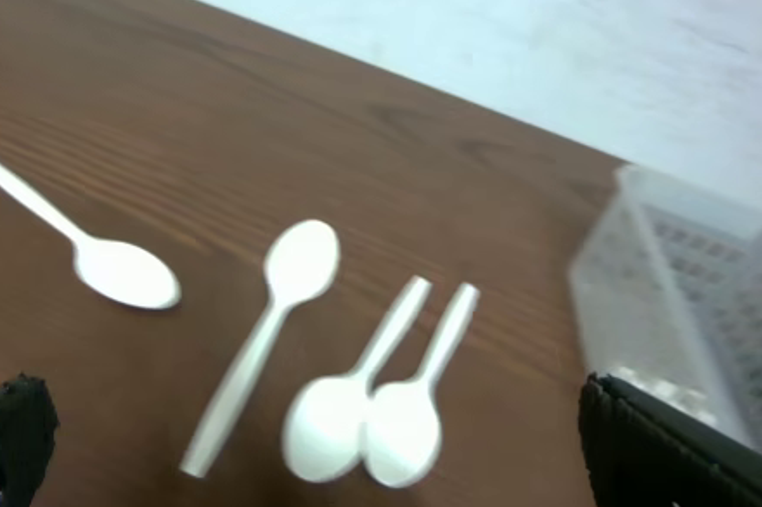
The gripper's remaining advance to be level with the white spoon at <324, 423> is 12 cm.
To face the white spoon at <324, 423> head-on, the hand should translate 1 cm to the right and 13 cm down.
